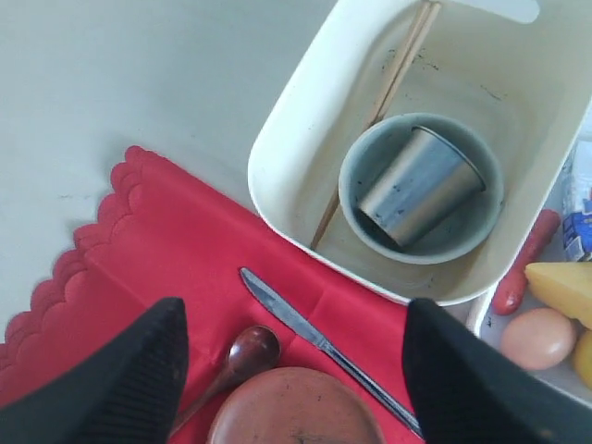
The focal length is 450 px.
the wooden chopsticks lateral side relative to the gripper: right
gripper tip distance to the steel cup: 25.0 centimeters
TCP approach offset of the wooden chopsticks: 36.2 centimeters
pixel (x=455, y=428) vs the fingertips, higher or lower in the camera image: lower
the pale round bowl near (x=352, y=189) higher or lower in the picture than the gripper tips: higher
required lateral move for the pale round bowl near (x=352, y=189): right
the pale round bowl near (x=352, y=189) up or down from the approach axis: down
